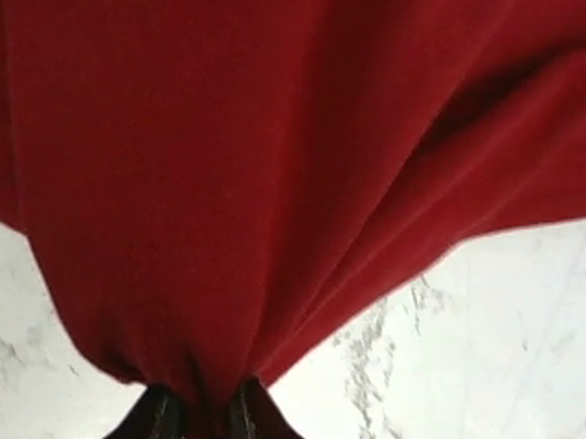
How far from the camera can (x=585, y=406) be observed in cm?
38.2

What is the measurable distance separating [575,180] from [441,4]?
10.7 cm

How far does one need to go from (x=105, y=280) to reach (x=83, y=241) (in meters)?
0.012

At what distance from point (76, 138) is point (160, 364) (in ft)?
0.220

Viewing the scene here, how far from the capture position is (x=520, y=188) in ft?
0.916

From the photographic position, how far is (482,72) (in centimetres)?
25.7

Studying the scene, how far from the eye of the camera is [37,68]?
0.617 feet

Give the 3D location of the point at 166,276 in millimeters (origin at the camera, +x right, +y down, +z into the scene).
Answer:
(-33, 15, 184)

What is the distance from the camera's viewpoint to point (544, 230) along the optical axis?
0.320m

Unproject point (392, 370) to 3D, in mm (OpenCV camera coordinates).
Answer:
(42, 65, 312)

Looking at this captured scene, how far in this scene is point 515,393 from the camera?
1.161ft

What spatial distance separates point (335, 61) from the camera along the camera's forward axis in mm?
222

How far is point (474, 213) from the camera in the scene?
275mm

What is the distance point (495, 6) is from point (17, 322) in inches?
7.21

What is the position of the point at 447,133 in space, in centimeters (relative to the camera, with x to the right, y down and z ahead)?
(5.1, -2.8, 25.1)

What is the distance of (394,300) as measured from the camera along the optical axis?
0.973ft

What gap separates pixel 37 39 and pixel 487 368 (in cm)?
24.6
